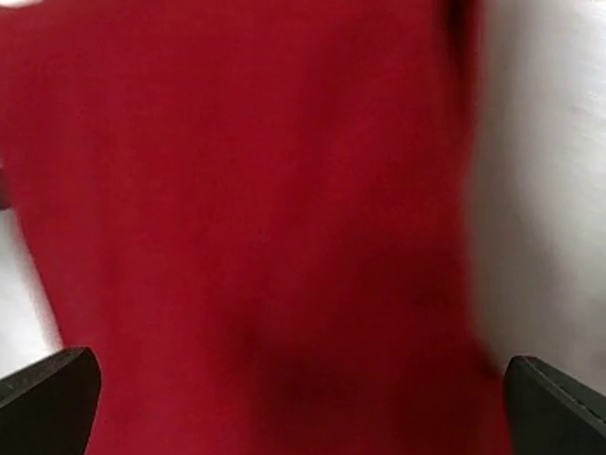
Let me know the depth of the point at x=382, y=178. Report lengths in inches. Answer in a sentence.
The point at x=382, y=178 sits 6.0 inches from the camera.
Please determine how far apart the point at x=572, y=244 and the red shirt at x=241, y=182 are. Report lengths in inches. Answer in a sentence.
Measured in 3D, the distance from the point at x=572, y=244 to the red shirt at x=241, y=182 is 3.3 inches.
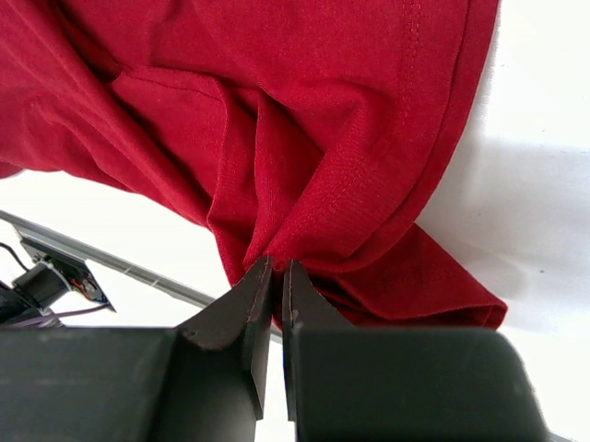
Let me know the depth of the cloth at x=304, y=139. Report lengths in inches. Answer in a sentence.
The cloth at x=304, y=139 sits 7.2 inches from the camera.
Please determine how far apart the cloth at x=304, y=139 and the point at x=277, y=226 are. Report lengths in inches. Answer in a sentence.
Measured in 3D, the distance from the cloth at x=304, y=139 to the point at x=277, y=226 is 1.9 inches.
